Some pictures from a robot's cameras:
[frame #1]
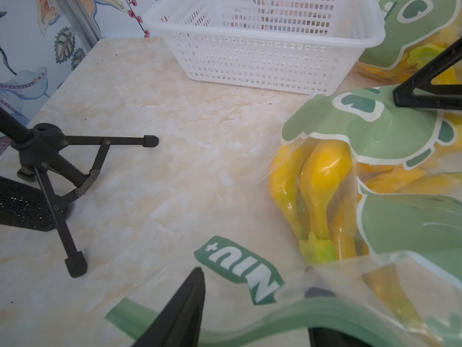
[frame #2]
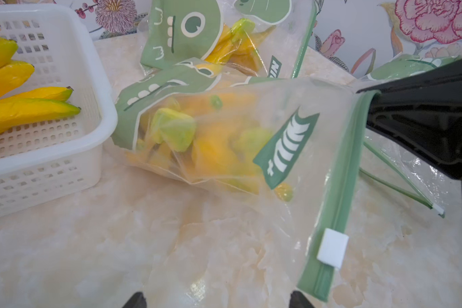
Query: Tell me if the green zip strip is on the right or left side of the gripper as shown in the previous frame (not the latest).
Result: Right
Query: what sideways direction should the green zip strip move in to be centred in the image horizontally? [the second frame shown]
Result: Left
